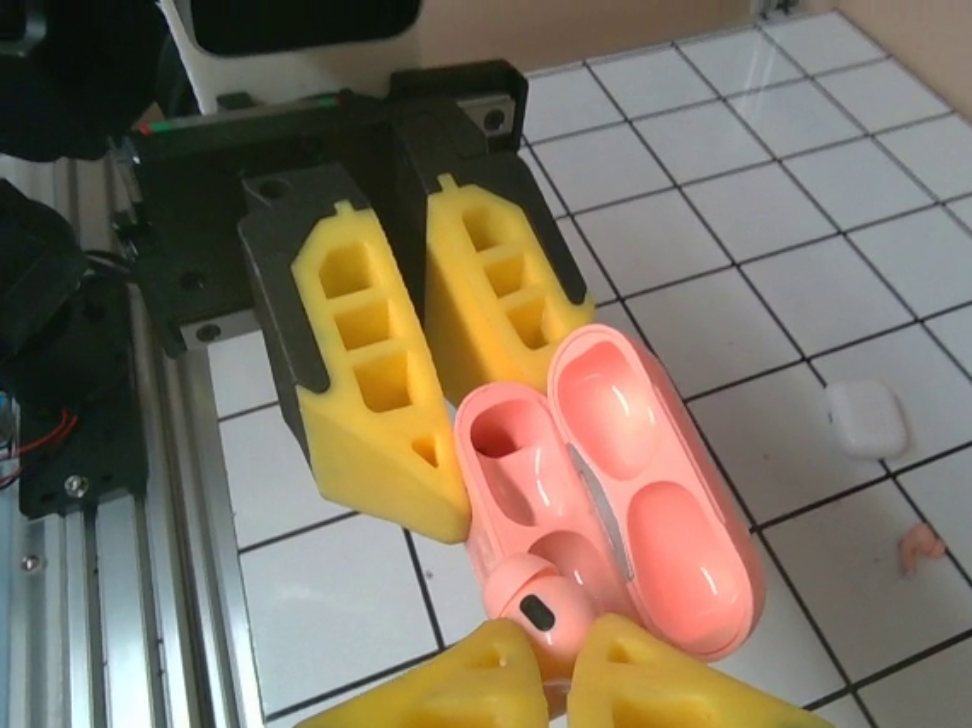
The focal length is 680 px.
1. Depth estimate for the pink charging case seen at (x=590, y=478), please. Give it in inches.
Its depth is about 5 inches.
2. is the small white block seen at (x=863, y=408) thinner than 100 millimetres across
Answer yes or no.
yes
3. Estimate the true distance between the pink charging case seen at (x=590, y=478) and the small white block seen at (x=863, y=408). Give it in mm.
I'd say 378 millimetres.
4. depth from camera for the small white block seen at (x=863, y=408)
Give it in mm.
The depth is 440 millimetres.
